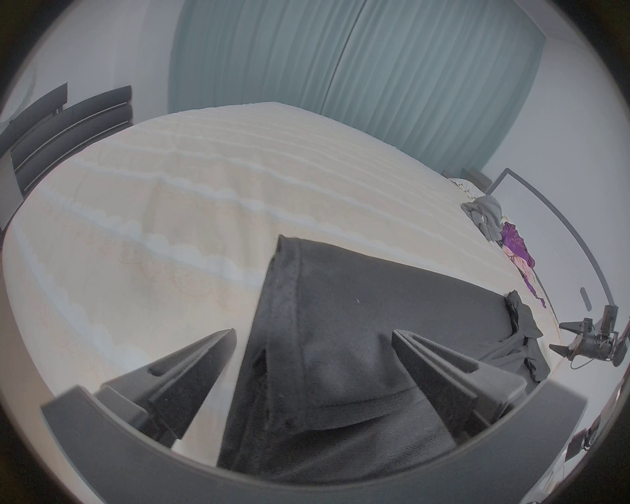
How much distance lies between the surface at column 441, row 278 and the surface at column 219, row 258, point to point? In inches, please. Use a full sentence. From the surface at column 441, row 278 to the surface at column 219, row 258 it is 8.8in.
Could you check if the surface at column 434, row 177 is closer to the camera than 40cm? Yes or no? No.
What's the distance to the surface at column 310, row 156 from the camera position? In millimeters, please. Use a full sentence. From where the picture was taken, the surface at column 310, row 156 is about 294mm away.
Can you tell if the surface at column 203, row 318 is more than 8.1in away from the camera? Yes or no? No.
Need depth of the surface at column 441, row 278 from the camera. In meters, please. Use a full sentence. Seen from the camera, the surface at column 441, row 278 lies at a depth of 0.168m.
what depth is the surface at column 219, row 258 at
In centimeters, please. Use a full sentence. In camera coordinates, the surface at column 219, row 258 has a depth of 11.3cm.
